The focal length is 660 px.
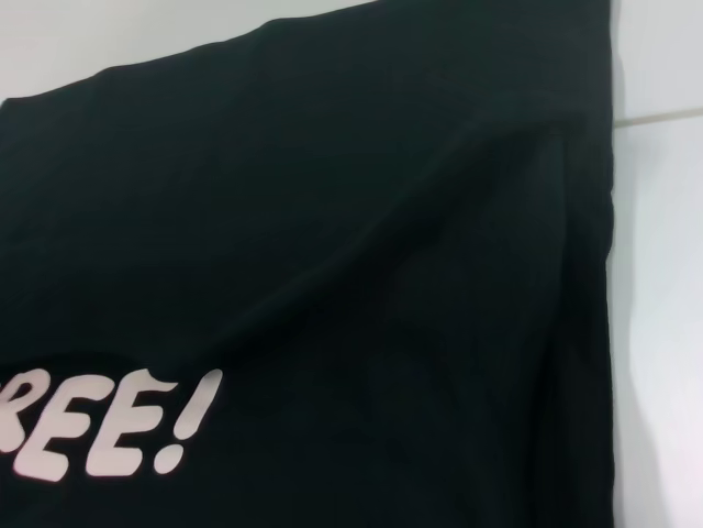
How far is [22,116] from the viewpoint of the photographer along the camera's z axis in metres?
0.58

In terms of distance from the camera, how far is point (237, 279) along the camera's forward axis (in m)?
0.34

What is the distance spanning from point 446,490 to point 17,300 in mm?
290

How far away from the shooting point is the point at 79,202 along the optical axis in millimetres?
446

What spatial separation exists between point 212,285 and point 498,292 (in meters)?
0.15

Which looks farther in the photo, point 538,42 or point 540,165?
point 538,42

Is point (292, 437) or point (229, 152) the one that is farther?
point (229, 152)

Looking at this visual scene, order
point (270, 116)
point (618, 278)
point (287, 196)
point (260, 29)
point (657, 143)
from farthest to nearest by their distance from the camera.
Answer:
1. point (260, 29)
2. point (270, 116)
3. point (287, 196)
4. point (657, 143)
5. point (618, 278)

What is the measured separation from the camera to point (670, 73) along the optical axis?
328mm

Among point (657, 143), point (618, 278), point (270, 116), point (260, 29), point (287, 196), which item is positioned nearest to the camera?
point (618, 278)

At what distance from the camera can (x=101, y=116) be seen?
0.52 m

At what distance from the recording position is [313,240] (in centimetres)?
33.7

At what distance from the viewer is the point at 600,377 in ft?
0.78

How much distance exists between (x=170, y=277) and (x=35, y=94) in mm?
368

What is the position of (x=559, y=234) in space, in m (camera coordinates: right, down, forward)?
(0.086, -0.013, 0.283)

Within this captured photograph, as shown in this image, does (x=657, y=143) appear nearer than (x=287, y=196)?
Yes

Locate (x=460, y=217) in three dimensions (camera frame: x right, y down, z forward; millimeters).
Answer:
(48, -23, 311)

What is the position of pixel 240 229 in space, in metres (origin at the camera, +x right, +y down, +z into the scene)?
(-0.064, -0.020, 0.363)

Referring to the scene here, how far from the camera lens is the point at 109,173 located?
1.501 ft

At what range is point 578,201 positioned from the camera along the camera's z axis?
294 mm

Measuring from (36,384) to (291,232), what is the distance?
152 millimetres

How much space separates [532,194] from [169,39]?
0.41 m

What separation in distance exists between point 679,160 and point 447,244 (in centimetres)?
10.5
